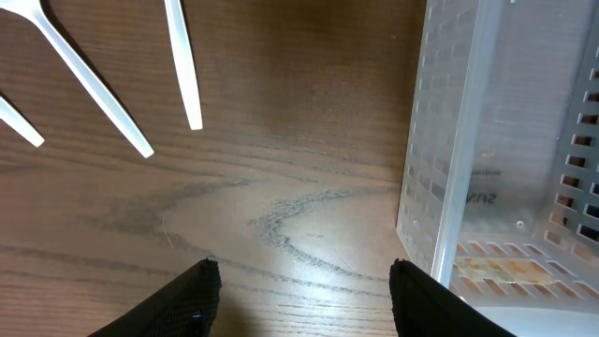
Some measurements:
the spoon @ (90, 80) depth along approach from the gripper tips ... 13 cm.
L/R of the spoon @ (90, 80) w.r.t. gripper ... Left.
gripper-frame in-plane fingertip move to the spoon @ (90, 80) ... 13 cm left and 4 cm up.
